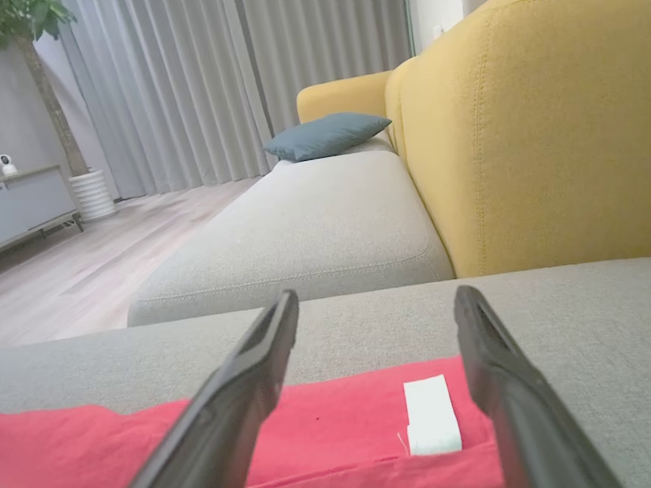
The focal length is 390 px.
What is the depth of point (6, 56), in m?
2.728
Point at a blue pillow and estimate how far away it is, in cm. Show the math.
Location: (323, 136)
Edges: (272, 154), (385, 117)
Size in the image = √((385 - 272)² + (154 - 117)²) = 119 px
Actual size ≈ 53.7 cm
Distance from the camera = focal length × actual size / size in the image = 390 × 53.7 / 119 = 176.0 cm
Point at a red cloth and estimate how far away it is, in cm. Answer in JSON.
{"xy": [334, 471], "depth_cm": 19.4}
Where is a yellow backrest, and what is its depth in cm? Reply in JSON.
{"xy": [544, 101], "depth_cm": 45.4}
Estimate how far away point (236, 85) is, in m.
3.417
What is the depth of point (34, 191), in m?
2.448
